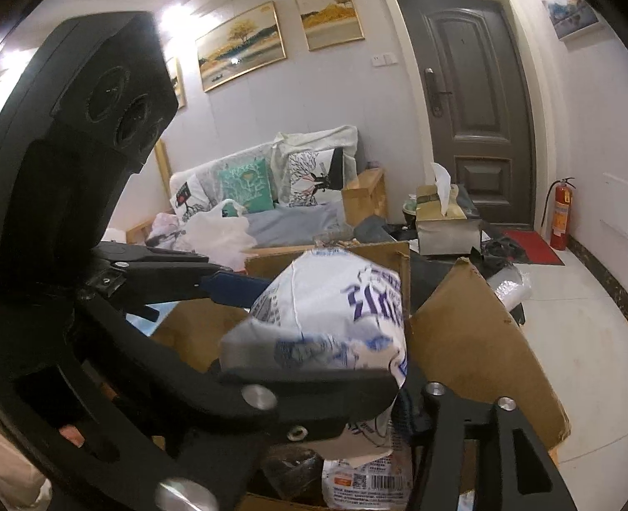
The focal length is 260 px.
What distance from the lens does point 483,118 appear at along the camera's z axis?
140.6 cm

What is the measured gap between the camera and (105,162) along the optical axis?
6.3cm

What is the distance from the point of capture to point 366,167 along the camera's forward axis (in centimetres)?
166.5

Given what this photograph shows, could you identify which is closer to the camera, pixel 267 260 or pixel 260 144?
pixel 267 260

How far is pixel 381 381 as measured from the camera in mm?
72

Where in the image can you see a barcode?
[388,482]

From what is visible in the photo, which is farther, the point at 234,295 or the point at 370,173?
the point at 370,173

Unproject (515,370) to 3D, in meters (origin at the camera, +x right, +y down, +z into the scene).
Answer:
(0.093, 0.051, 0.083)

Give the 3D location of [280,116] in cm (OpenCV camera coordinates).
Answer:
(-24.4, -103.0, 169.5)

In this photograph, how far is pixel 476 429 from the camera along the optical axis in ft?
0.19

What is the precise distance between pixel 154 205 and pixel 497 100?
121.85 inches

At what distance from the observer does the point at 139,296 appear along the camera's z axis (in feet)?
0.32

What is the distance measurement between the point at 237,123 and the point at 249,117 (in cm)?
11.5

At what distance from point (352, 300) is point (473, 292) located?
103mm

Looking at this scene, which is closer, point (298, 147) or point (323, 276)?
point (323, 276)

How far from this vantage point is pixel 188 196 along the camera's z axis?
6.540 ft

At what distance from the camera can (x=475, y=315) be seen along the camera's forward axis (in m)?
0.13

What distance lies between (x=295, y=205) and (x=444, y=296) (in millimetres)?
1553
